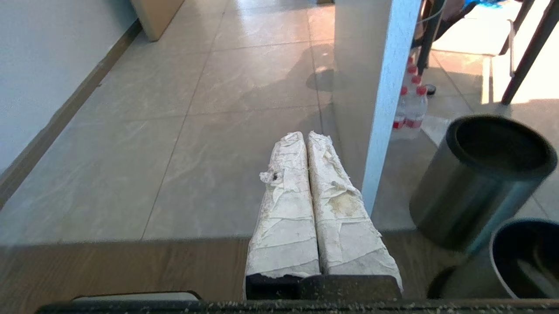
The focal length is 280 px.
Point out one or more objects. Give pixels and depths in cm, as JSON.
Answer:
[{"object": "steel bin", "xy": [476, 182], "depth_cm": 59.9}]

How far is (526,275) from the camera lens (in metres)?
0.572

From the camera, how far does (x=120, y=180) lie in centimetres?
107.5

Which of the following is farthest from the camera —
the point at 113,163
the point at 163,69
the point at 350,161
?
the point at 163,69

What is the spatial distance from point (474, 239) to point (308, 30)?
148.3 cm

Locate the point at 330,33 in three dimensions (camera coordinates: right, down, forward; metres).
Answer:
(0.309, -0.744, 1.699)

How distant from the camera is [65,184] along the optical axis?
1087 millimetres

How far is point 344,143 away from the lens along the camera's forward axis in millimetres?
966

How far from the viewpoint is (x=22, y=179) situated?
1.122 meters

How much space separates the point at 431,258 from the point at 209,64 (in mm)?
1417

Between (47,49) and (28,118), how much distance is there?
0.354 metres

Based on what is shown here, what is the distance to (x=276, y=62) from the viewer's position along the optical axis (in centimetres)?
153.7

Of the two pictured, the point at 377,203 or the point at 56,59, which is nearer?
the point at 377,203

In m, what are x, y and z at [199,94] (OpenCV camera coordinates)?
(-0.399, -0.312, 1.410)

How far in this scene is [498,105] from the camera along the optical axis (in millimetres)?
1144

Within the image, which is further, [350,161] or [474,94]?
[474,94]

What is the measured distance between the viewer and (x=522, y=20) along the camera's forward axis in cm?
124.5

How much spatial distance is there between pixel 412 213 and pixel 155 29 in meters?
1.887
